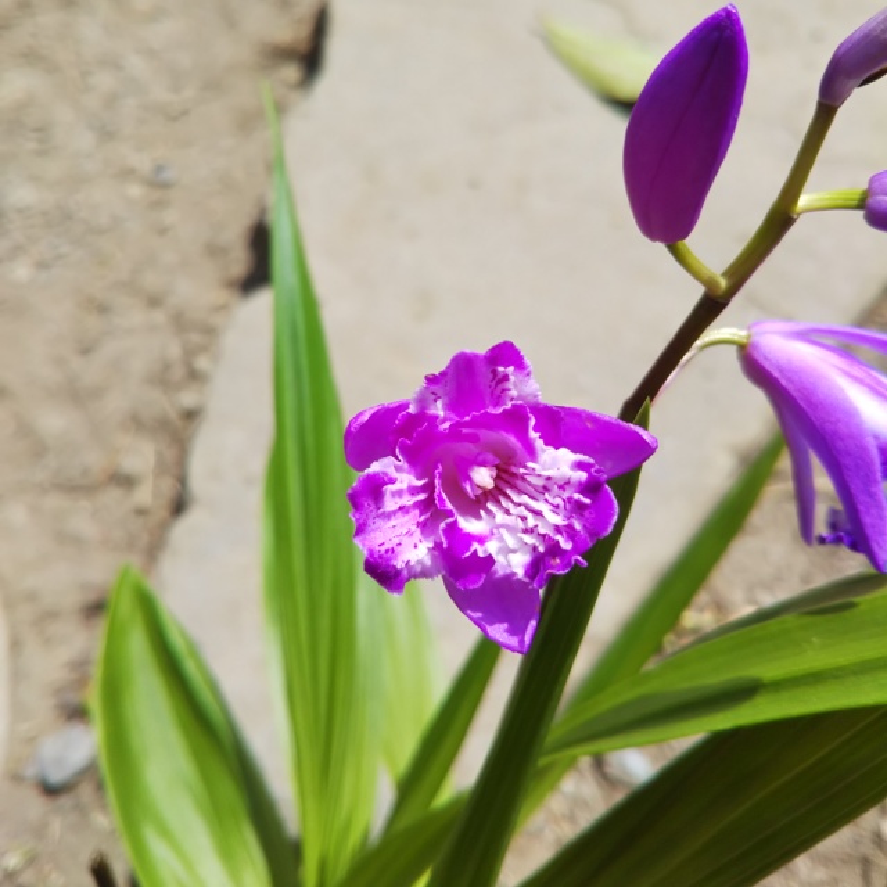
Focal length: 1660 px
- the flower stem at (739, 264) span across: 0.3 cm
- the blooming purple flower at (484, 487) grip opening: 4.3 cm
- the second purple bud at (685, 126) measured width: 1.4 cm
- object length the second purple bud at (685, 126): 3.4 cm
- width (the small stone at (64, 757)): 2.0 cm
- which nearer the broad green leaf at (315, 574) vs the second purple bud at (685, 126): the second purple bud
